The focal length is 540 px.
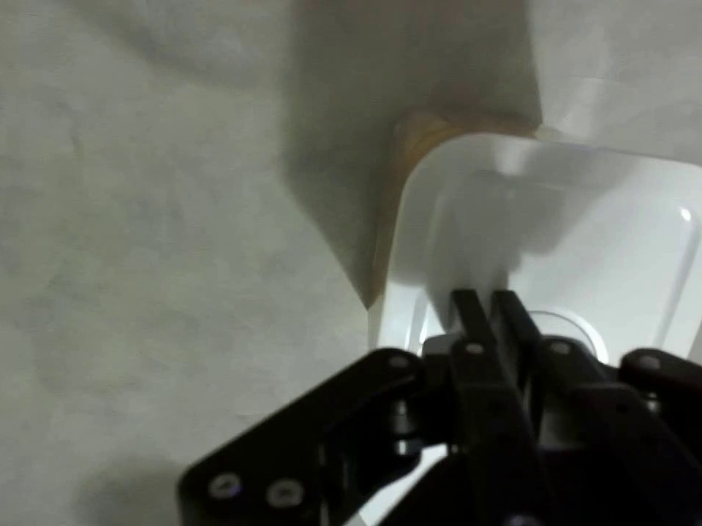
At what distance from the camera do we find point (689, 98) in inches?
11.73

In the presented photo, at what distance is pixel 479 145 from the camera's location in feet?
0.501

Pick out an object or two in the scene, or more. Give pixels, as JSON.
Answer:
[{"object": "round button", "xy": [560, 325]}]

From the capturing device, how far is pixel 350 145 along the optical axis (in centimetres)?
31.5

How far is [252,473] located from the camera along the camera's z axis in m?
0.087

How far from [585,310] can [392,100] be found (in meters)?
0.179

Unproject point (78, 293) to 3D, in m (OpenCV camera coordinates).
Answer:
(-0.172, 0.019, 0.357)

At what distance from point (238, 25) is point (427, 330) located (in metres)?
0.209

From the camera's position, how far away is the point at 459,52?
0.293 metres

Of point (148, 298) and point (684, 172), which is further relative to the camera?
point (148, 298)

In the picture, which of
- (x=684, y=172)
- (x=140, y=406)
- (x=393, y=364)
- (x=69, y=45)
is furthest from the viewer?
(x=140, y=406)

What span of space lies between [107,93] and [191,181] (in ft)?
0.206

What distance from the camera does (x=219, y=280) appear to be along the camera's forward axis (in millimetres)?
350

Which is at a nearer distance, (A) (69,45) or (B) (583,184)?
(B) (583,184)

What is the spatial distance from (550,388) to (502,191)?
0.218 feet

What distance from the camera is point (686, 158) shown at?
0.311 m

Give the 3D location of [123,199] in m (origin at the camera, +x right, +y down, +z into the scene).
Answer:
(-0.135, -0.038, 0.332)

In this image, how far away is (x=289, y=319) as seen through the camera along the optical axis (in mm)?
359
